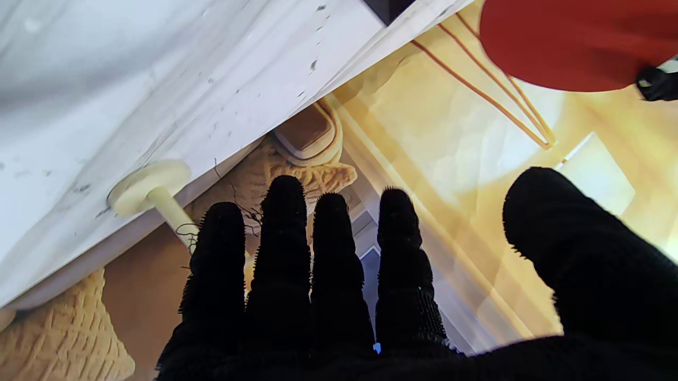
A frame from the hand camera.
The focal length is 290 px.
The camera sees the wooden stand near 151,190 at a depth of 32.4 cm.
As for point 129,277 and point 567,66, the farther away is point 129,277.
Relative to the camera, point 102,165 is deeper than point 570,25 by 3.3 cm.
